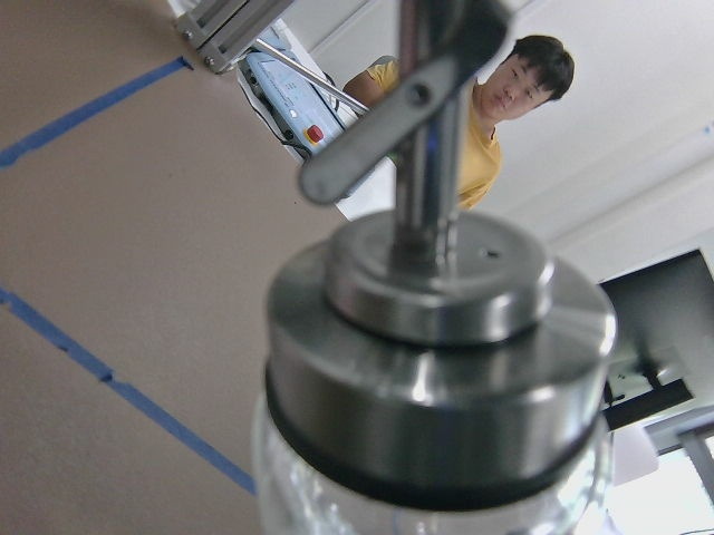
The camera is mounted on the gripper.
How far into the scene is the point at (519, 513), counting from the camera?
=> Its depth is about 19 centimeters.
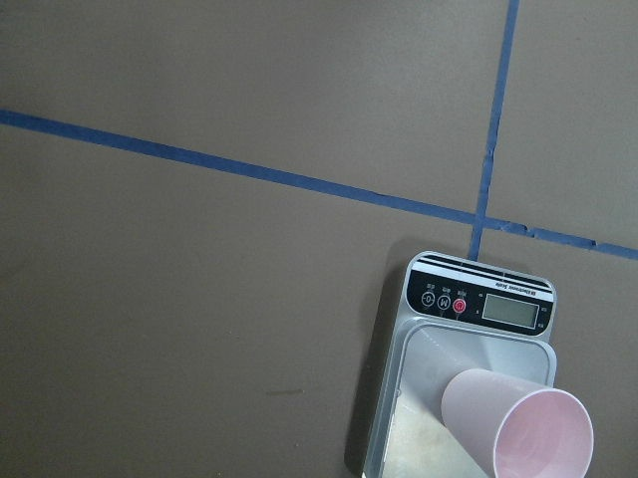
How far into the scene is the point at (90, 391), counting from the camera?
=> Its depth is about 34 centimeters.
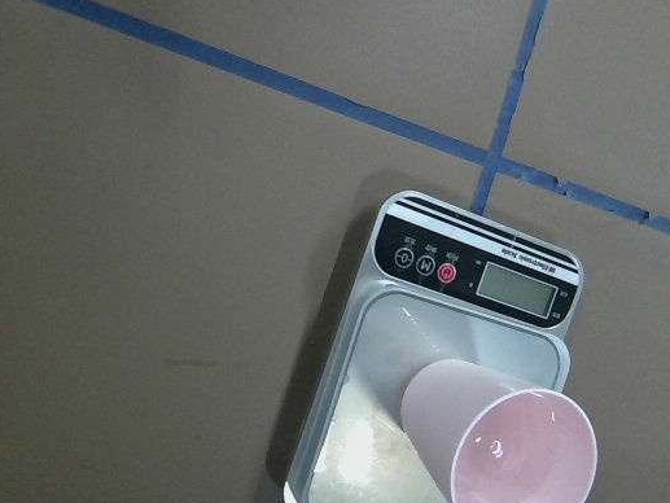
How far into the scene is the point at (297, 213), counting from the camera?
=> Its depth is about 35 centimeters.
